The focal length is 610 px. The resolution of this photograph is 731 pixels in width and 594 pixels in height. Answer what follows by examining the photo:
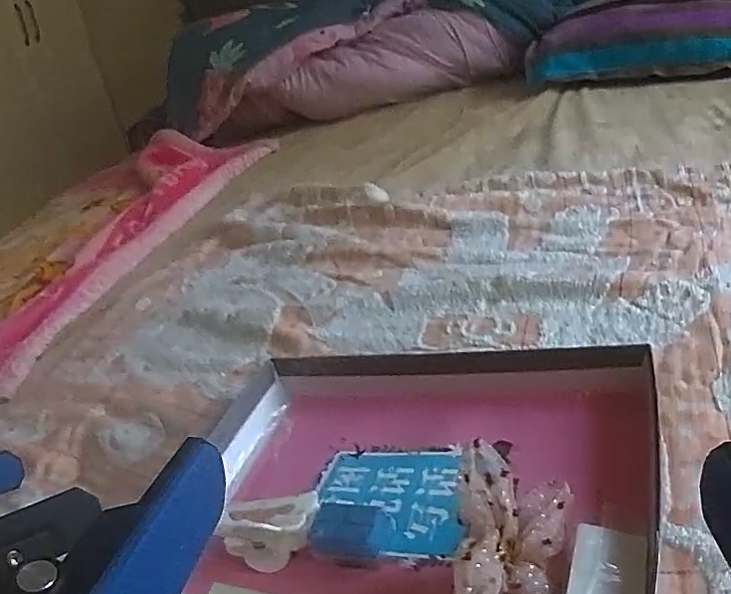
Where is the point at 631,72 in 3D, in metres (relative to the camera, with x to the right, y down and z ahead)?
(0.498, -0.434, 1.034)

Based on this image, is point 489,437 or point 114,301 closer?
point 489,437

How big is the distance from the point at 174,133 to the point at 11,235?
0.53 m

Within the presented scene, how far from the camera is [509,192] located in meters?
0.73

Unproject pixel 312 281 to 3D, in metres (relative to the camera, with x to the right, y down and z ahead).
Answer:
(-0.059, -0.017, 0.676)

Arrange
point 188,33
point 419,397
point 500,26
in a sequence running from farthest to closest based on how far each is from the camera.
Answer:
point 188,33 → point 500,26 → point 419,397

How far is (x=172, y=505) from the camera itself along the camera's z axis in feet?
0.33

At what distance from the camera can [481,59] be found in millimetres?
1276

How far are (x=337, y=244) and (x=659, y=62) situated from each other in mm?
752

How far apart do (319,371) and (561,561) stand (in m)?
0.26

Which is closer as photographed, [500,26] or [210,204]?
[210,204]

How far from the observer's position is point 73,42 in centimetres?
258.2

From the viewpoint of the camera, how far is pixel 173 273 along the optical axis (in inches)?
32.41

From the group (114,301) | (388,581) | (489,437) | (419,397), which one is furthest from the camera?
(114,301)

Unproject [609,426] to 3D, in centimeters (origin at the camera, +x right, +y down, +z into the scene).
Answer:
(15.6, 8.5, 36.7)

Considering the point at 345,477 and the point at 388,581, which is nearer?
the point at 388,581

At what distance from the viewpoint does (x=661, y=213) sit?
59.4 cm

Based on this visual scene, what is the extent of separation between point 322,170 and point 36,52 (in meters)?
2.18

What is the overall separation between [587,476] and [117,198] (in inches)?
49.63

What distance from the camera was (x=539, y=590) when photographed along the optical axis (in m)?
0.26

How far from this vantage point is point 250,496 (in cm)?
41.6

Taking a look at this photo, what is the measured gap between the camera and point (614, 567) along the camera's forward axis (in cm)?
26.0

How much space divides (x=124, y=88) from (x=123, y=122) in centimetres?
18.9
